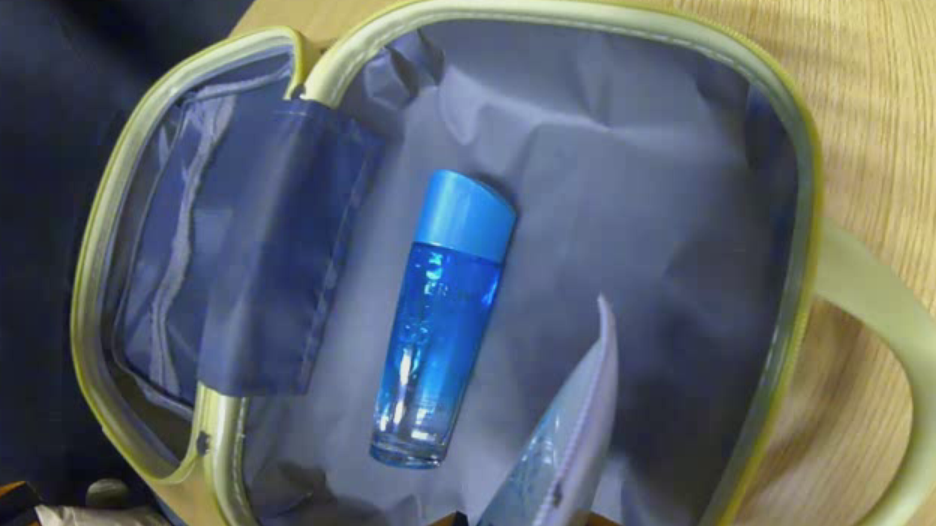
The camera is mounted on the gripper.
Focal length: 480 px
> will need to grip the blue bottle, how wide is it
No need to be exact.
About 0.04 metres across.
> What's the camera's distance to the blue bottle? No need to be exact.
Estimated at 0.21 metres.
